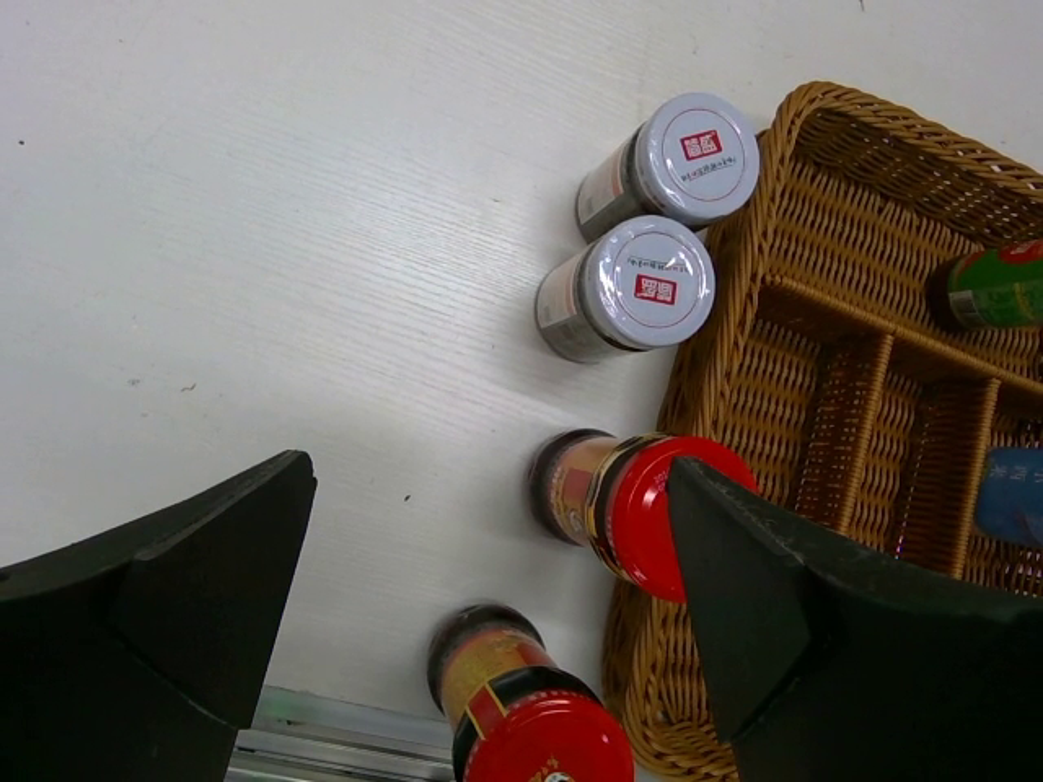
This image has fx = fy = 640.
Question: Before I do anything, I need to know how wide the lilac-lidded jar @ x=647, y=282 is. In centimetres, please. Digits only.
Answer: 5.5

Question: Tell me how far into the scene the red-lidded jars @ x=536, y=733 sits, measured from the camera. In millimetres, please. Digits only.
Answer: 233

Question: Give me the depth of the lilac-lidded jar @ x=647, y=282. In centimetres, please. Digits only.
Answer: 29.1

